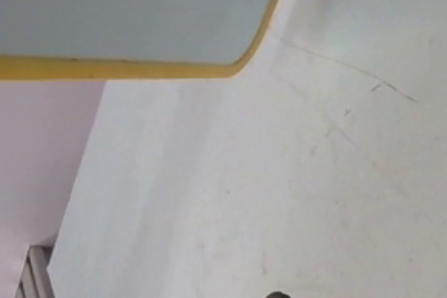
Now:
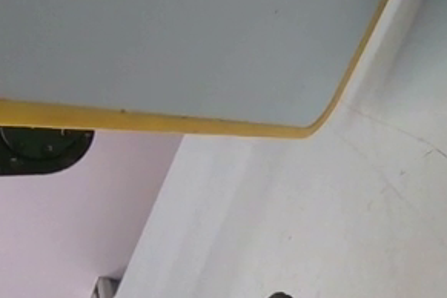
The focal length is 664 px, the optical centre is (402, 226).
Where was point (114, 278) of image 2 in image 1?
[46, 246]
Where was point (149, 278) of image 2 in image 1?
[82, 245]
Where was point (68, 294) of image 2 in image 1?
out of view
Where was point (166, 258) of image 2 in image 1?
[98, 222]
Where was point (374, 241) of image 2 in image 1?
[321, 191]
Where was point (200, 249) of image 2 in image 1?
[133, 210]
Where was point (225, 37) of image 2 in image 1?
out of view
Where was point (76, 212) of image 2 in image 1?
out of view
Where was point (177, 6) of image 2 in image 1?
out of view
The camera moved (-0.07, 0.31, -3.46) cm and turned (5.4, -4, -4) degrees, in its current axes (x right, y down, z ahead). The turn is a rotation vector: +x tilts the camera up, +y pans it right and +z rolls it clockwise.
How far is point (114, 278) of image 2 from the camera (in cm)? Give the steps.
Same point in image 1: (46, 246)
Lens distortion: small
Corrected for the turn = (46, 246) rotated by (-5.4, 4, 4) degrees = (99, 285)
Parallax in x = 99 - 114 = -15 px
Pixels from centre = 99 - 402 = -303 px
Depth = (focal length · move right - pixels from centre · move ahead) / parallax = (664 · (-0.07) - (-303) · (-3.46)) / (-15) = (-46.48 - 1048.38) / (-15) = -1094.86 / (-15) = 73.0 cm
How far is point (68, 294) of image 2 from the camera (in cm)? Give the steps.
Same point in image 1: out of view, so can't triangulate
Estimated depth ≈ 72.7 cm
